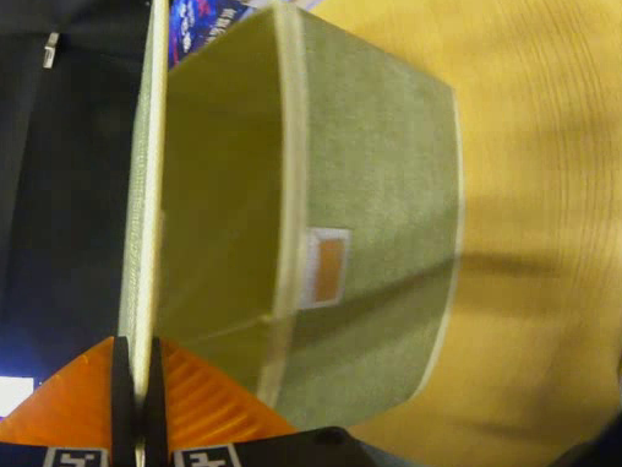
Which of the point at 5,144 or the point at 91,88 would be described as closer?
the point at 5,144

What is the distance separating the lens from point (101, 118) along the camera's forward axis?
85.2 cm

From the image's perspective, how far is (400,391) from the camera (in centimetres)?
27.1

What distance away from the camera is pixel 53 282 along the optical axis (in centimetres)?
79.9

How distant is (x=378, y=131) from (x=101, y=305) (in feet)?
2.928

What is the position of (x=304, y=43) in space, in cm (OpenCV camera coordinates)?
(0.4, -10.1, 17.4)

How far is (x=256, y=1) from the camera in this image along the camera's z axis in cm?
36.7

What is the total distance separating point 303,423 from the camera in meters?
0.200

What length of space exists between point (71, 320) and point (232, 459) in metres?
0.954

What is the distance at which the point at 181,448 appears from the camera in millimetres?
78

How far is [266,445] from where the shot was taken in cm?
7.8

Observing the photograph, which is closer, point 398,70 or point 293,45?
point 293,45

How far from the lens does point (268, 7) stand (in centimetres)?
16.9

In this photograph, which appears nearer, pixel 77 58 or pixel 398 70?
pixel 398 70

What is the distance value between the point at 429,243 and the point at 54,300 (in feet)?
2.885

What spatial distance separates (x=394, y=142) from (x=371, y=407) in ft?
0.616

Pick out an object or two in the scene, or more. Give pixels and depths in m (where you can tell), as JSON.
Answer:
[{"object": "lid", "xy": [145, 185]}, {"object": "wooden table", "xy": [522, 87]}, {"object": "storage box", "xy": [375, 210], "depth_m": 0.213}]

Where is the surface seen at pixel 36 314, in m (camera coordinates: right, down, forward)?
(-0.619, 0.248, 0.774)
